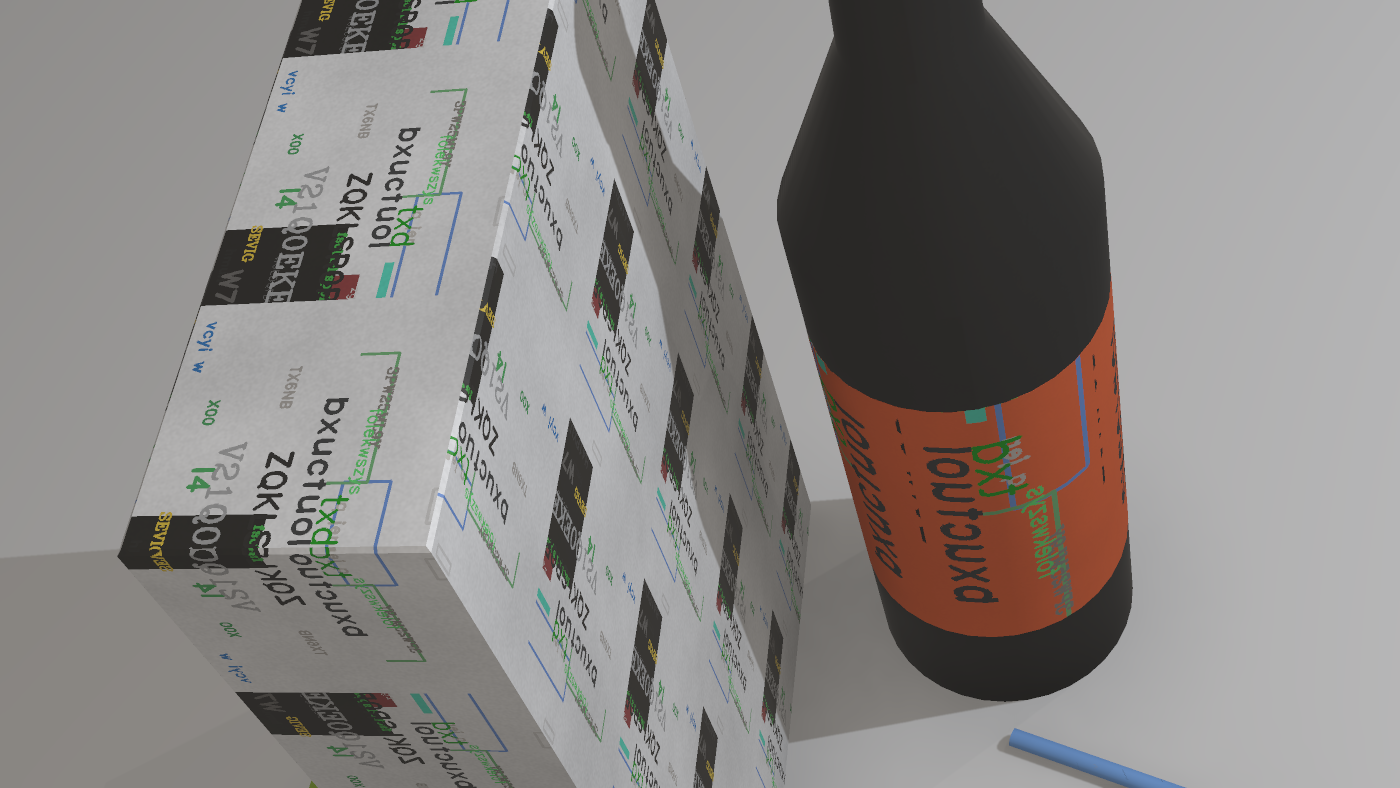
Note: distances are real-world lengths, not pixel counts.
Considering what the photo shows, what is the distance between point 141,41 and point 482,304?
1.857 feet

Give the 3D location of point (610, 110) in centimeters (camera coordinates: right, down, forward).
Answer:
(-1.9, -6.1, 41.7)

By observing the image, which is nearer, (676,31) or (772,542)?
(772,542)

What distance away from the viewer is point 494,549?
1.108 feet

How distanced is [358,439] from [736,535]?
211 millimetres

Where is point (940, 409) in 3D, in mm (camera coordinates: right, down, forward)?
(57, 4, 458)

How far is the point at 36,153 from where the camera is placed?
817mm

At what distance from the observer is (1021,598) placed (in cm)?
52.8

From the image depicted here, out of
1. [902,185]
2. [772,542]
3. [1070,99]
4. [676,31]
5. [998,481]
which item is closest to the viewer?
[902,185]

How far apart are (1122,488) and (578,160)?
21.1cm

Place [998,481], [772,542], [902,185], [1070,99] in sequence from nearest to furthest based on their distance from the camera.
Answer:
[902,185]
[998,481]
[772,542]
[1070,99]

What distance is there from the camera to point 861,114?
0.411 meters

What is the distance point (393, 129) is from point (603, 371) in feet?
0.230

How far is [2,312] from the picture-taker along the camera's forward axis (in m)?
0.765

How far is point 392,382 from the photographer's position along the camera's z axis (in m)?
0.331

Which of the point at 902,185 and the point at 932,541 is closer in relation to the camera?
the point at 902,185

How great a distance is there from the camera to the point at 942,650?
0.562m

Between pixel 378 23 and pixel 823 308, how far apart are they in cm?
12.3

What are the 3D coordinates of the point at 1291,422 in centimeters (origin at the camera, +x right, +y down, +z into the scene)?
(18.6, 0.9, 61.1)

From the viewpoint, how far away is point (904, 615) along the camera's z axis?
0.561m

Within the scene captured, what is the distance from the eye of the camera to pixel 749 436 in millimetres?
542

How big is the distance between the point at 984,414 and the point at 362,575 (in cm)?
18.8
